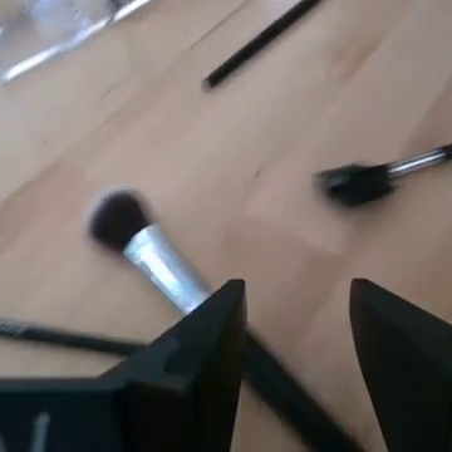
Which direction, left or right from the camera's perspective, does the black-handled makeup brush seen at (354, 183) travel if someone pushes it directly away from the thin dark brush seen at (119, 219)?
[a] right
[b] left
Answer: a
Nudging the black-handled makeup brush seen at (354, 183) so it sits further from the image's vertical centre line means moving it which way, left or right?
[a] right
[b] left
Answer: a
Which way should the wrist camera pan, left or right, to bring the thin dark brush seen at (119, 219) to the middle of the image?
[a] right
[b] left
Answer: b
